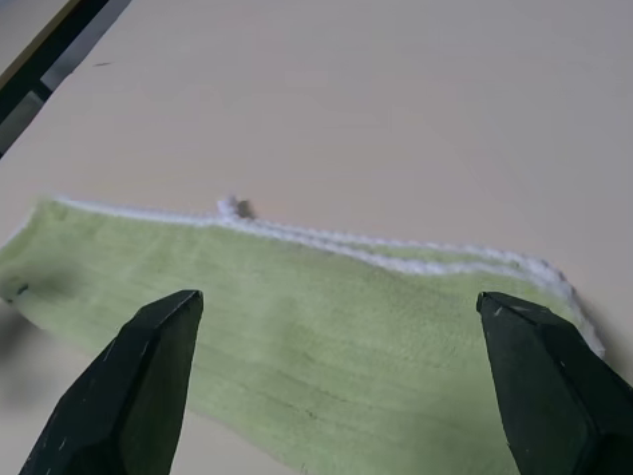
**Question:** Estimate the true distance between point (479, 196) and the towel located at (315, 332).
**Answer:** 10.8 cm.

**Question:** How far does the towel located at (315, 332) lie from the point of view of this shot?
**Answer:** 24.7 cm.

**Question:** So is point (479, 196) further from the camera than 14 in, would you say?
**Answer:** No.

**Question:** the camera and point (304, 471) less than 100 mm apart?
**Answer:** No.

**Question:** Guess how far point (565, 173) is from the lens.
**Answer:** 25.6 cm.

